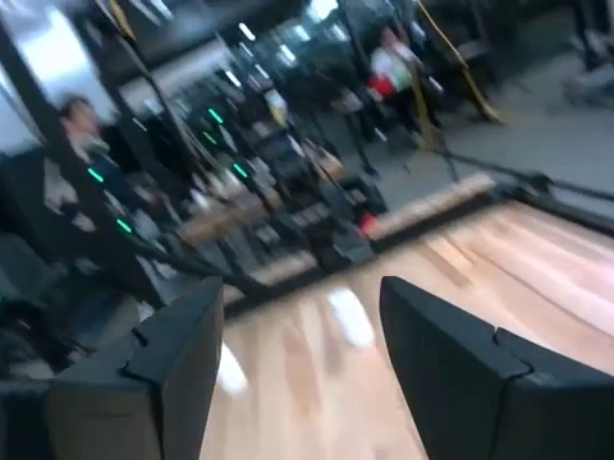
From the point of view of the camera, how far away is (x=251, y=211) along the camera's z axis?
1.851m

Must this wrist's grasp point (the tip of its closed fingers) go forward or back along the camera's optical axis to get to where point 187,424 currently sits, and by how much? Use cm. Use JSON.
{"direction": "back", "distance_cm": 3.6}

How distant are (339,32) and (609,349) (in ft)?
13.824

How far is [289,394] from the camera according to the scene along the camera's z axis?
57.2 centimetres

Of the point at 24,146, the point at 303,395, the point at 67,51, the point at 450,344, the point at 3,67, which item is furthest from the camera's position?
the point at 67,51

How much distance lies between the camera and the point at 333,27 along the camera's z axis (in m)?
4.100

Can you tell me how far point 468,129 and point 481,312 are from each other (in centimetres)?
431.7

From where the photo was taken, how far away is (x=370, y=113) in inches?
163.53

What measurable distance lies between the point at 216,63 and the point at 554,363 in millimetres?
4444

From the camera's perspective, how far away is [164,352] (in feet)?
0.214

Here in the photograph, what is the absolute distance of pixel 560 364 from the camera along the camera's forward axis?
0.066 meters

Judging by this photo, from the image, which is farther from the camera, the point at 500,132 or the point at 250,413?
the point at 500,132

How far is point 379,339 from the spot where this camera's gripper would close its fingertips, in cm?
52.3

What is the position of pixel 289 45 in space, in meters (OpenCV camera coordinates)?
(-0.176, -1.833, 4.105)

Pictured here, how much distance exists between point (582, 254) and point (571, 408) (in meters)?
0.650

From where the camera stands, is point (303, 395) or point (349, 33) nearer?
point (303, 395)

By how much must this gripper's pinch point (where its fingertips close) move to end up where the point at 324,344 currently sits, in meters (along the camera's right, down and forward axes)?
(0.024, 0.159, 0.538)

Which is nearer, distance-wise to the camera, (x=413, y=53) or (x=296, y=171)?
(x=296, y=171)

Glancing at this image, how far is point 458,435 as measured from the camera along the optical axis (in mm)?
75

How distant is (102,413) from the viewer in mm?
43

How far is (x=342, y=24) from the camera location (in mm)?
4101

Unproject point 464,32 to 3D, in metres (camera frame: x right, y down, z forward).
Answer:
(1.593, -2.005, 4.327)

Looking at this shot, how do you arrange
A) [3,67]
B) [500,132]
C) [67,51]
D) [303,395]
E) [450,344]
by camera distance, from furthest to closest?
[500,132]
[67,51]
[3,67]
[303,395]
[450,344]

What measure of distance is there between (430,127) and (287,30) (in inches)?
67.47

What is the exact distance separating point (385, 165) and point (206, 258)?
289.2cm

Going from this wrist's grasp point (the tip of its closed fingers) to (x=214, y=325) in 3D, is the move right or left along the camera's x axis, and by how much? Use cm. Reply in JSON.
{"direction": "left", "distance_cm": 2.1}

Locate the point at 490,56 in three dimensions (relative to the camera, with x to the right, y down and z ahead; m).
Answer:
(1.898, -1.802, 4.460)
